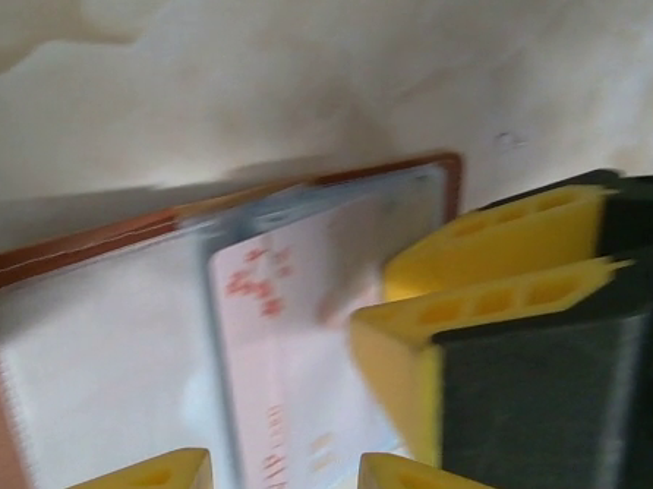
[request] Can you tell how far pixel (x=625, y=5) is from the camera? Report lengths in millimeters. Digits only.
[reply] 226
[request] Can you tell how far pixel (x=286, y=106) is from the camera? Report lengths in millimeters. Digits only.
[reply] 147
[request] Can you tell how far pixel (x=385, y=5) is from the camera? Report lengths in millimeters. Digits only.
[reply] 157
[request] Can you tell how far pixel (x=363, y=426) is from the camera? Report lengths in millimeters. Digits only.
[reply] 185
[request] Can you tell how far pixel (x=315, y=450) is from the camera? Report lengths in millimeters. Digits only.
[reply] 174
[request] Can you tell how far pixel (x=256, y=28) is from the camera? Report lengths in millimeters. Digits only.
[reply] 136
